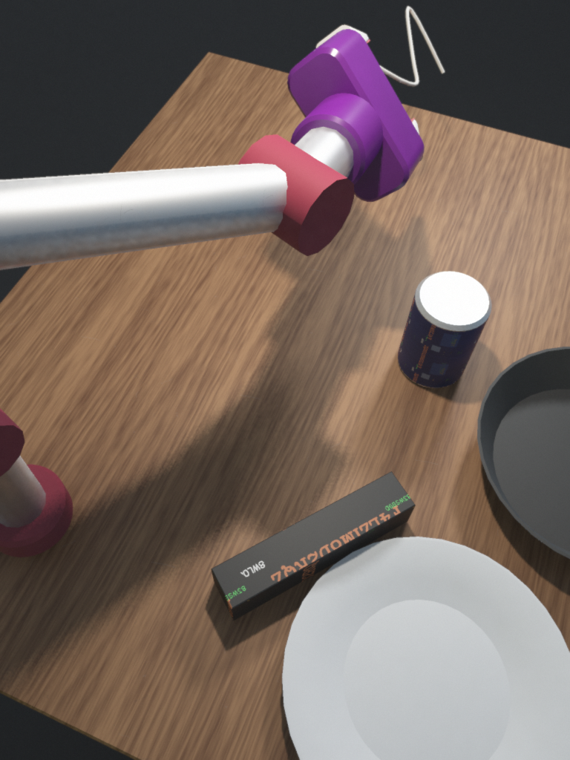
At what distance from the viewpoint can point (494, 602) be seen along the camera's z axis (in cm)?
58.5

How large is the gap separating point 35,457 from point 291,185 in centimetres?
39.0

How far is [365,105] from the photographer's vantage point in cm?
53.3

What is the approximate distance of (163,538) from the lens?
621mm

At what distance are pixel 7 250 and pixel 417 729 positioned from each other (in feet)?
1.542

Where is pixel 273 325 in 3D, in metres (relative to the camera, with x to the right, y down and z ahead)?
(-0.013, -0.062, 0.757)

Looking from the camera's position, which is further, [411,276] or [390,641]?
[411,276]

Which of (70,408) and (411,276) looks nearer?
(70,408)

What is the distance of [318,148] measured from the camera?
48.5cm

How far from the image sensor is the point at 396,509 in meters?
0.596

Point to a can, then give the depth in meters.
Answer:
(443,328), 0.627 meters

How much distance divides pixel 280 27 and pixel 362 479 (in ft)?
7.418

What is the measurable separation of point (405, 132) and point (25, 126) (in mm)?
1876

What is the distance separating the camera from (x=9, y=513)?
1.838 ft

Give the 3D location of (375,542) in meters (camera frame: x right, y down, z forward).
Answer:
(0.081, 0.147, 0.600)

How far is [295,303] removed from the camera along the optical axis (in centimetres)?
77.5

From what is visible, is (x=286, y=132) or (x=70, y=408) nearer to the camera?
(x=70, y=408)

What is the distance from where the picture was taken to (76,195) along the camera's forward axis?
366 mm
